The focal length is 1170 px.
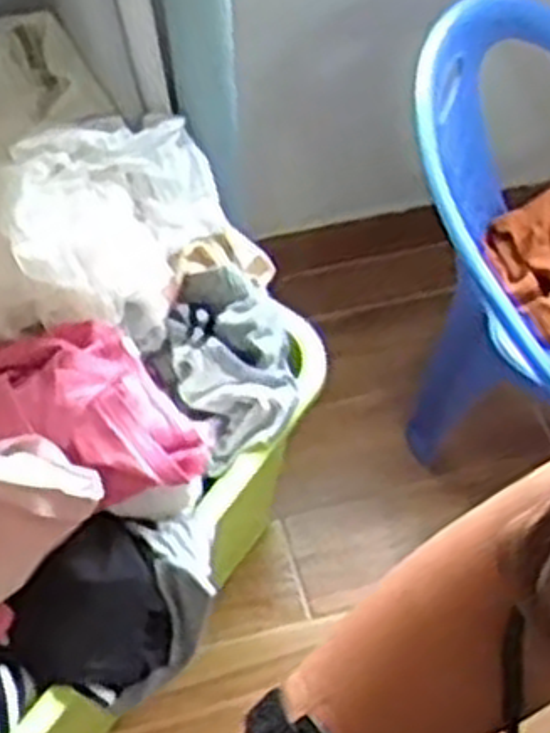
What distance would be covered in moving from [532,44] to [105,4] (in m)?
0.587

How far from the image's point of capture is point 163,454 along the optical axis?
42.56 inches

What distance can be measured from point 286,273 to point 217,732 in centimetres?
82.6

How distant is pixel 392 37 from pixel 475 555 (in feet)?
4.240

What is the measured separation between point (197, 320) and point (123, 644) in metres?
0.344

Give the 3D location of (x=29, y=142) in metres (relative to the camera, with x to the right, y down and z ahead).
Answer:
(-0.226, -0.206, 1.082)

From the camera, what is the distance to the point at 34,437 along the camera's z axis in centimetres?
107.0

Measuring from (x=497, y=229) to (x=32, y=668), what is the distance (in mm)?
764

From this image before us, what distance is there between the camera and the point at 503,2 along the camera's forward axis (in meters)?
1.345

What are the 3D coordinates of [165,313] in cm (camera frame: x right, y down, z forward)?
(-11.4, -5.5, 122.1)

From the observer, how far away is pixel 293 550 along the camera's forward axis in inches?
62.56

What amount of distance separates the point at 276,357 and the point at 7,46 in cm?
42.9

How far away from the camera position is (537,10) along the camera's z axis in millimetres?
1420

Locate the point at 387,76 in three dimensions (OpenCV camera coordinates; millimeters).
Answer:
(158, -407, 1657)

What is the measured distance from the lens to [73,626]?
1073 millimetres

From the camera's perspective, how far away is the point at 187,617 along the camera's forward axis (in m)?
1.093

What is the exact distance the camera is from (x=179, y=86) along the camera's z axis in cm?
121.5

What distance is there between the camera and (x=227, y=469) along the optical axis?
1190mm
